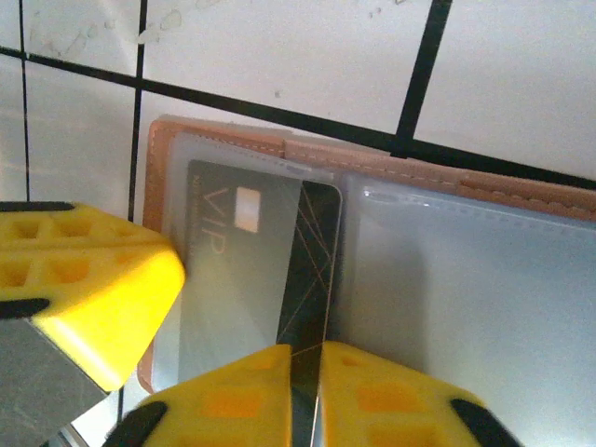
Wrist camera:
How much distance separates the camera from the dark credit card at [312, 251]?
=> 89mm
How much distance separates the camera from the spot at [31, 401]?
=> 91mm
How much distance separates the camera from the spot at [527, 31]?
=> 64mm
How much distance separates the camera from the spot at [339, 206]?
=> 84mm
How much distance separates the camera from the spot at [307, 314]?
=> 92mm
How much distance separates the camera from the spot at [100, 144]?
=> 151mm
